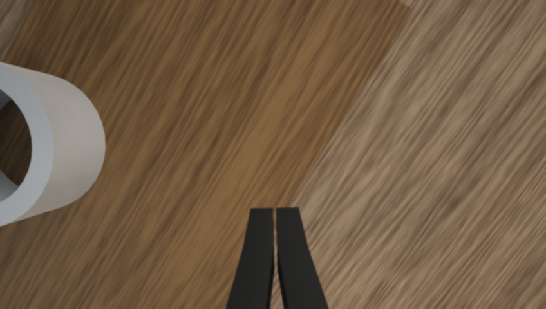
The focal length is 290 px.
Prompt: Give me the depth of the point at [54, 196].
Response: Around 18.5 centimetres.

Prompt: Give me the depth of the roll of tape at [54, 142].
Response: Around 16.9 centimetres.

Prompt: Give me the depth of the point at [341, 91].
Response: Around 20.6 centimetres.

Prompt: Give me the depth of the point at [297, 37].
Response: Around 20.5 centimetres.

Prompt: What lateral offset separates the roll of tape from the gripper's fingertips?
Response: 12.7 centimetres left.

Prompt: do i go right to grab the point at [54, 196]?
Response: No.

